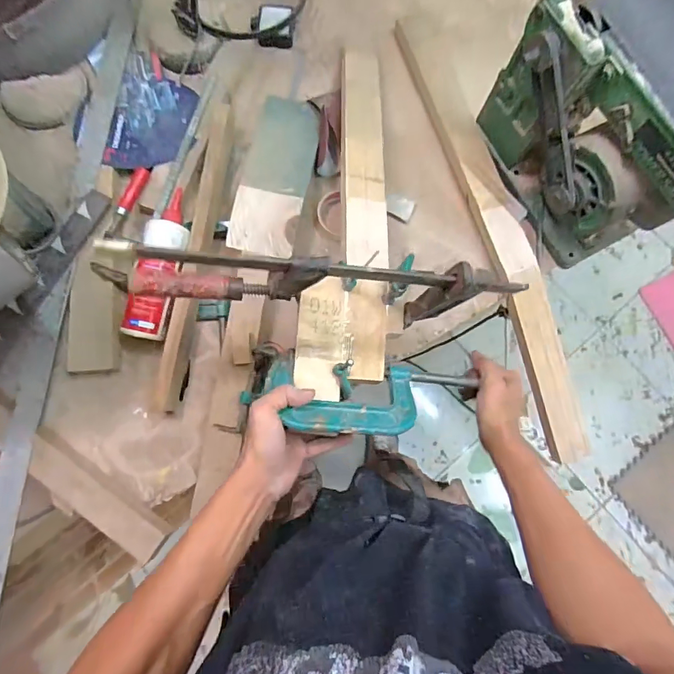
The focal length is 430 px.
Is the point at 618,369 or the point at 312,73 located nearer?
the point at 312,73

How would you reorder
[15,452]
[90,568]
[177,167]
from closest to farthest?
[15,452], [177,167], [90,568]

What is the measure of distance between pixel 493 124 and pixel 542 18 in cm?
18.5

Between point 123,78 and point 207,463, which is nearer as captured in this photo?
point 207,463

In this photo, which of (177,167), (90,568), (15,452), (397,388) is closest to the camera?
(397,388)

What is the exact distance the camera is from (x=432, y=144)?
2.434 feet

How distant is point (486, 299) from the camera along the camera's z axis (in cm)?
71.1

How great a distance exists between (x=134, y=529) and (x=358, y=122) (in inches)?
26.96

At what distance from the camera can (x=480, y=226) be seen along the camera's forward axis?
70.7 cm

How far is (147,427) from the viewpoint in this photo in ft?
2.211

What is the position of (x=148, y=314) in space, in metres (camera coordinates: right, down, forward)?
(-0.286, -0.034, 0.652)

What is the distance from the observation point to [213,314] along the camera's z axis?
697 millimetres

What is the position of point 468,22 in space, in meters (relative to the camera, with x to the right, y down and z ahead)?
(0.237, -0.565, 0.773)

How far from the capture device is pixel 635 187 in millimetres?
568

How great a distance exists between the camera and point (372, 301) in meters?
0.525

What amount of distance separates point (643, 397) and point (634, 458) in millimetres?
194

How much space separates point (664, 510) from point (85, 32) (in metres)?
1.875

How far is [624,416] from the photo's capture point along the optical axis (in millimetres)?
1341

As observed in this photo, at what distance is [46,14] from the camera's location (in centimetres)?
70.6

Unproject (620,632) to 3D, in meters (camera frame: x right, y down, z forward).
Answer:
(0.235, 0.244, 0.356)

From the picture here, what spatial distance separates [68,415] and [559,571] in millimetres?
680

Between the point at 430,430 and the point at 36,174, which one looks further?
the point at 430,430

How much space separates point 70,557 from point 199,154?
4.051ft
